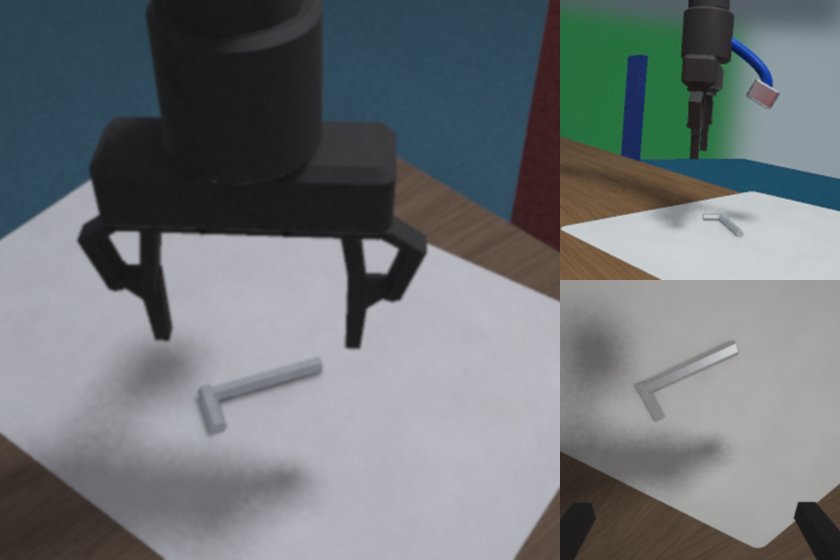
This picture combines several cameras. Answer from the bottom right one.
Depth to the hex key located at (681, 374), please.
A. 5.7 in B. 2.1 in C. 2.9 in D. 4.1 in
A

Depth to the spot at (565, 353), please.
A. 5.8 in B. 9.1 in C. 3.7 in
A

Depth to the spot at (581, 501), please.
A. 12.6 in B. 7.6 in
B

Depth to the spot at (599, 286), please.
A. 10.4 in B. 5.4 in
B

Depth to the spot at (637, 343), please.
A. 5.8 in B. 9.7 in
A

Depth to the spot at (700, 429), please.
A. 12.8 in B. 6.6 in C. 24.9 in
B

